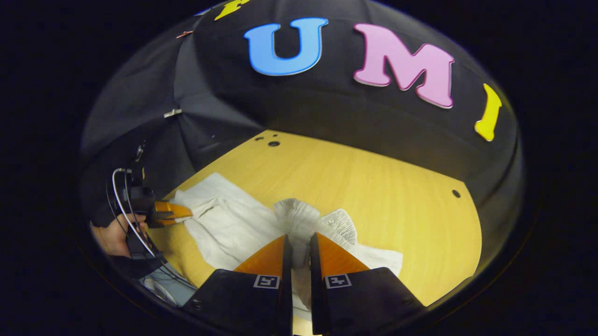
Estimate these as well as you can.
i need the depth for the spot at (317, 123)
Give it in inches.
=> 22.5 in
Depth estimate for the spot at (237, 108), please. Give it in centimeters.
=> 64.5 cm
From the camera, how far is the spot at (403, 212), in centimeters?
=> 33.5 cm
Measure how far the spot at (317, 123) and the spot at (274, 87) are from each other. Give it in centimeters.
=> 24.3 cm
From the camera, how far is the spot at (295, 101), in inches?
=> 20.8 in
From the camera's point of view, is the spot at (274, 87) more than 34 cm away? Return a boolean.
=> true
